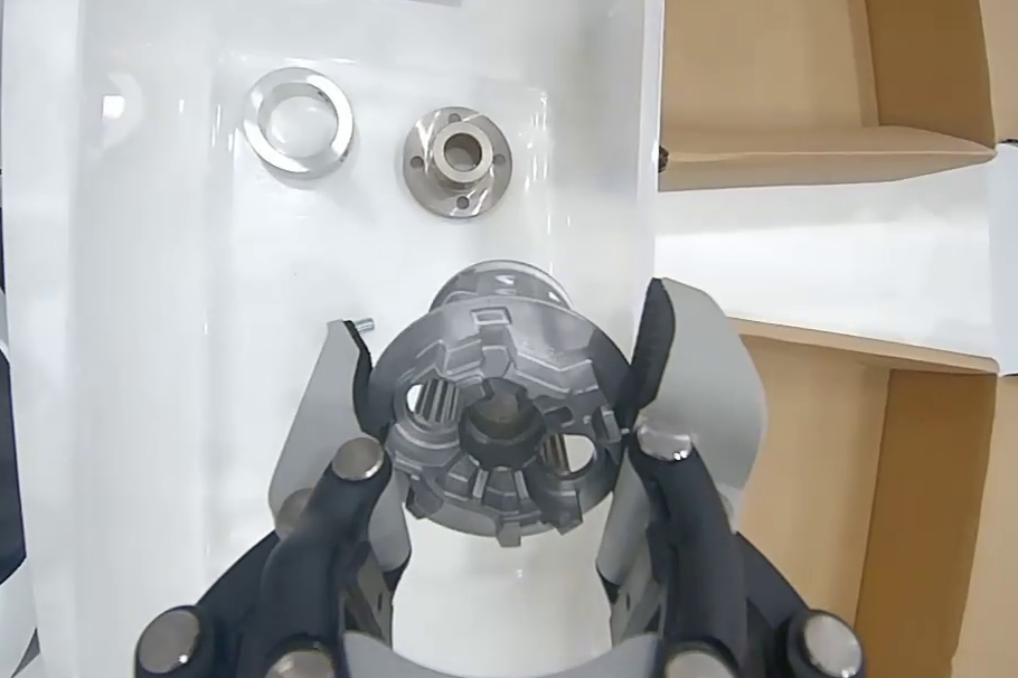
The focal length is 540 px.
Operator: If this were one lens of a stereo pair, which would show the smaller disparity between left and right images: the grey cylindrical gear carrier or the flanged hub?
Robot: the flanged hub
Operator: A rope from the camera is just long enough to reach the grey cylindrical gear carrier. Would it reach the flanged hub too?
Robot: no
